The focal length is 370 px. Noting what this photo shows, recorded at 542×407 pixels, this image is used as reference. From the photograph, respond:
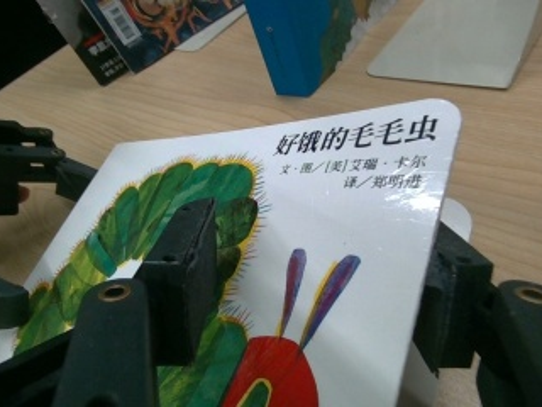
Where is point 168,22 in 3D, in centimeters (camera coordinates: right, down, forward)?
(-10.2, -17.9, 36.2)

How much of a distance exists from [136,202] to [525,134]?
7.11 inches

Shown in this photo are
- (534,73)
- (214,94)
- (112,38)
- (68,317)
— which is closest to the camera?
(68,317)

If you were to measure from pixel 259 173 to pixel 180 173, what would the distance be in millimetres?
53

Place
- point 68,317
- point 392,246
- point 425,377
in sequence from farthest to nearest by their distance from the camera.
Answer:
point 68,317
point 425,377
point 392,246

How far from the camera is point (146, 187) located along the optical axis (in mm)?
167

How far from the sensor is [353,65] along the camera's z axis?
252 millimetres

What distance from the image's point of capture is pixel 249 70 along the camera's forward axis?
11.54 inches

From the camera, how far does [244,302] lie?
0.087 meters

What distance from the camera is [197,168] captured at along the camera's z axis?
15.3 cm

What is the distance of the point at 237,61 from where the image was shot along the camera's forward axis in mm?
310

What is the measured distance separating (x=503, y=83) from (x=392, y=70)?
0.064m

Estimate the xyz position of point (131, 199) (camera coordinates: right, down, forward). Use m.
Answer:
(-0.064, -0.002, 0.167)

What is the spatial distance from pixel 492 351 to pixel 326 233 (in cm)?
3.9

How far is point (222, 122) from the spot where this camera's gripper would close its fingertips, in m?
0.162

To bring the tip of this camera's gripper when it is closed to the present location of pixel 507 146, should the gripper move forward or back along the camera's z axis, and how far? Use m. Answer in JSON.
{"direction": "forward", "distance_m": 0.056}

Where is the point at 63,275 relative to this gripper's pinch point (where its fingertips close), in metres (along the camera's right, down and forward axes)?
(-0.101, 0.026, 0.051)

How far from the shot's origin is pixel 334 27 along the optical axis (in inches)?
9.48

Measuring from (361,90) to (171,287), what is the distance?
0.648ft

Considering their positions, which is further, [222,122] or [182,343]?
[222,122]

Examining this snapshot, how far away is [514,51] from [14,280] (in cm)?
32.0

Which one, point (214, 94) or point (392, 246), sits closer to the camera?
point (392, 246)

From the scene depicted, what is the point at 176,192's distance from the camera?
151 millimetres

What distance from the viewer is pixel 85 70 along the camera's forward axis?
1.373 ft

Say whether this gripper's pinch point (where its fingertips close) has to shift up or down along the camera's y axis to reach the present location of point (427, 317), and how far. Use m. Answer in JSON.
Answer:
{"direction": "down", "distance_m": 0.017}

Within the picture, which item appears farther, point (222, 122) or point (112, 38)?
point (112, 38)

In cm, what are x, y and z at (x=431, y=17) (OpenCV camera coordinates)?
(11.2, -13.0, 25.8)
